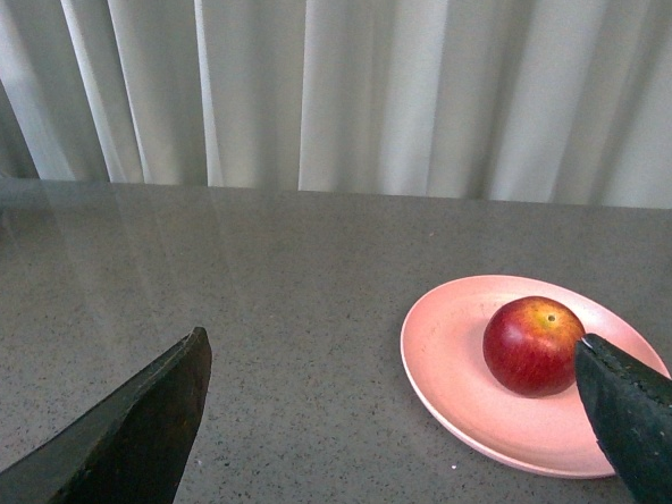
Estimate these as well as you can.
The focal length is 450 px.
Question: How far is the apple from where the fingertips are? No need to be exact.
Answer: 29 cm

